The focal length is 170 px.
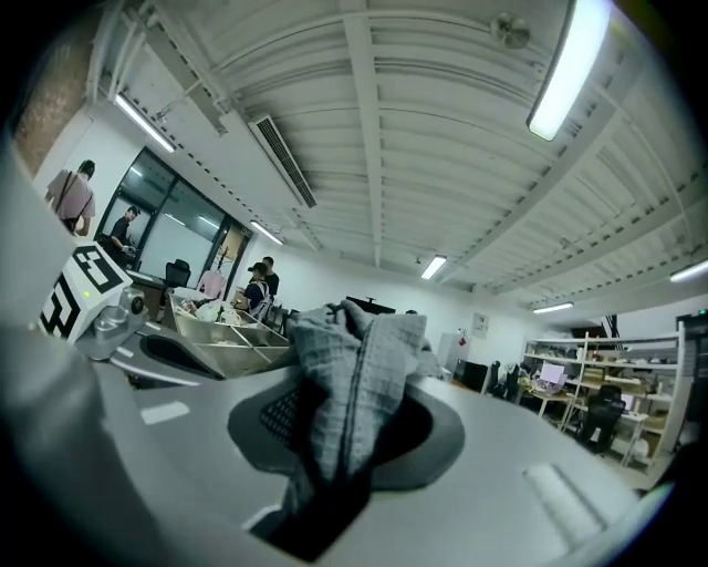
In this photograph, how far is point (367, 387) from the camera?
0.216 ft

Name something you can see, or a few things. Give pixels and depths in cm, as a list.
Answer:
- ribbed grey cloth (351, 372): 6.9 cm

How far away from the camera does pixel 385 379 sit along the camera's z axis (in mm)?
68
